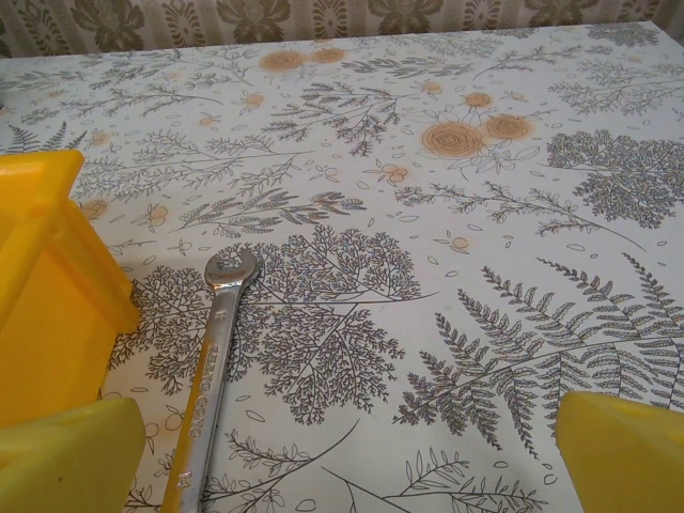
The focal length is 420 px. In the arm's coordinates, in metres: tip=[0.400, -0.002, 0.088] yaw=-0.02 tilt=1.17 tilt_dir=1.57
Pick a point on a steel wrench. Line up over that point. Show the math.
Steel wrench: pixel (208, 364)
Where the gripper would land: (360, 493)
Error right in the image ≈ -0.063 m
Error up in the image ≈ 0.050 m
Image right, in the arm's axes = (cos(yaw), sin(yaw)) = (cos(-0.02), sin(-0.02)) = (1.000, -0.020)
Image up, in the arm's axes = (-sin(yaw), cos(yaw)) = (0.020, 1.000)
Move = error right · image right + error up · image up = -0.063 · (1.000, -0.020) + 0.050 · (0.020, 1.000) = (-0.062, 0.051) m
Goal = tip + move = (0.400, -0.002) + (-0.062, 0.051) = (0.338, 0.049) m
Distance to move = √((-0.062)² + 0.051²) = 0.080 m
Lined up to begin with (within 0.02 m)? 0.080 ≥ 0.02, so no
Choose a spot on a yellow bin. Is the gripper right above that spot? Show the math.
Yellow bin: pixel (43, 289)
Where the gripper would land: (360, 493)
Error right in the image ≈ -0.098 m
Error up in the image ≈ 0.046 m
Image right, in the arm's axes = (cos(yaw), sin(yaw)) = (cos(-0.02), sin(-0.02)) = (1.000, -0.020)
Image up, in the arm's axes = (-sin(yaw), cos(yaw)) = (0.020, 1.000)
Move = error right · image right + error up · image up = -0.098 · (1.000, -0.020) + 0.046 · (0.020, 1.000) = (-0.097, 0.048) m
Goal = tip + move = (0.400, -0.002) + (-0.097, 0.048) = (0.303, 0.046) m
Distance to move = √((-0.097)² + 0.048²) = 0.108 m
Lined up (within 0.02 m)? 0.108 ≥ 0.02, so no
